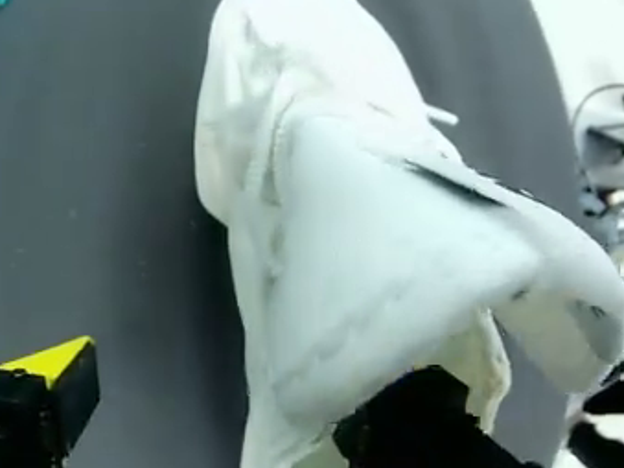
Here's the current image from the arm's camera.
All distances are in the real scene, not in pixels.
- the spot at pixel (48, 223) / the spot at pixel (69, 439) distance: 0.13 metres
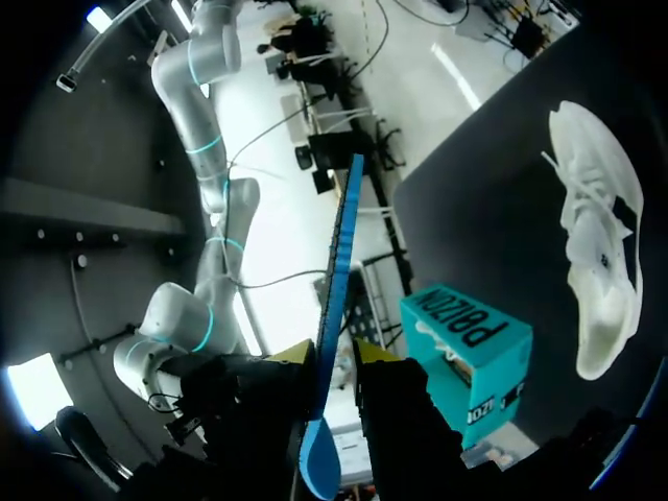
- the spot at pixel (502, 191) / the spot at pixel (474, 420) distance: 0.43 metres
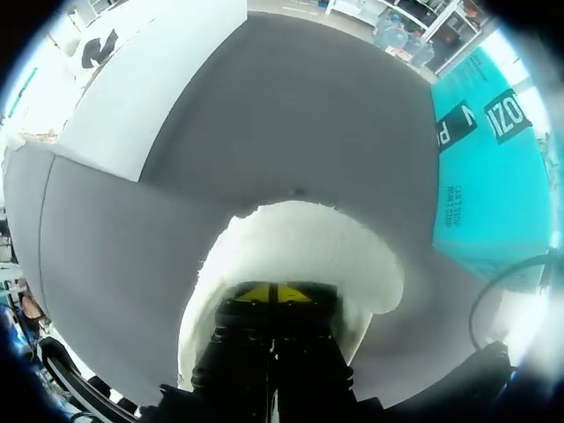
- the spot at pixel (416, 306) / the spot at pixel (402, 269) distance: 0.06 metres
